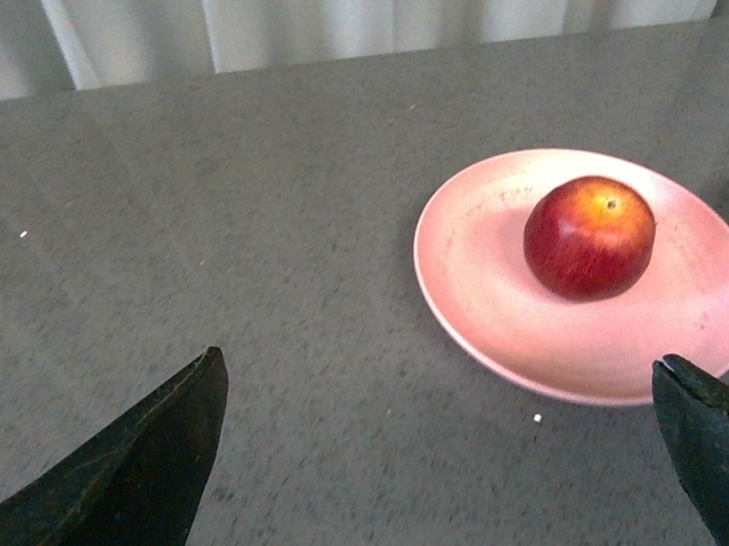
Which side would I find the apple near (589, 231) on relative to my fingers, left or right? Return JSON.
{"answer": "right"}

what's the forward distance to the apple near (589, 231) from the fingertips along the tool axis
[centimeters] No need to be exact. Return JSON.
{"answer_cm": 20}

